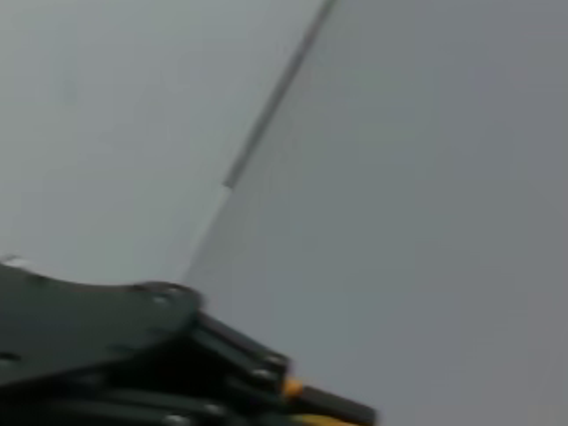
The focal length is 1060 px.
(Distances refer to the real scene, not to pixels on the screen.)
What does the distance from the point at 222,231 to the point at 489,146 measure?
0.876 feet

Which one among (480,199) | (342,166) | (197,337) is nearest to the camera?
(197,337)

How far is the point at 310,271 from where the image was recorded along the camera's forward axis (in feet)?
2.65

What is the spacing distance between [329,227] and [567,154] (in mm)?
197

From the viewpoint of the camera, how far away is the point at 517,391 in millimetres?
628

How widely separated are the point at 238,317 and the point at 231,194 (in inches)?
5.45

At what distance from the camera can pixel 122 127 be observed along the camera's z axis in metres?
0.87

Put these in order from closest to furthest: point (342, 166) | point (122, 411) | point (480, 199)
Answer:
1. point (122, 411)
2. point (480, 199)
3. point (342, 166)

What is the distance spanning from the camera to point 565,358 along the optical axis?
619 mm

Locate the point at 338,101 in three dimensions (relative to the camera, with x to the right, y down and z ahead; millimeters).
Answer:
(46, -95, 902)

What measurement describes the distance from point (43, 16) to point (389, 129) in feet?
0.93

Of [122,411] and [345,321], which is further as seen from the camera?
[345,321]

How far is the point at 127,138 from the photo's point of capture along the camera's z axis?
0.87 meters

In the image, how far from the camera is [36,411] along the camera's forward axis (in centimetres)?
20.9

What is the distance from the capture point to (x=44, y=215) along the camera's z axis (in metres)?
0.83

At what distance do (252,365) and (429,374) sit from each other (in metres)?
0.45

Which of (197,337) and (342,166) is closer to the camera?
(197,337)

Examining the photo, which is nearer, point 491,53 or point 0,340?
point 0,340

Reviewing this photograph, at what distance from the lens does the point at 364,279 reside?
76.3cm

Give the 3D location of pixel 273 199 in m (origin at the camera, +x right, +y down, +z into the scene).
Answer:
(-0.009, -0.011, 0.894)

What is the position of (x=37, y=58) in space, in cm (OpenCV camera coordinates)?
(-19.1, -12.0, 81.3)

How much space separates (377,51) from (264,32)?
10.8 cm

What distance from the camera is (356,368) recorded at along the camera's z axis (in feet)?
2.37
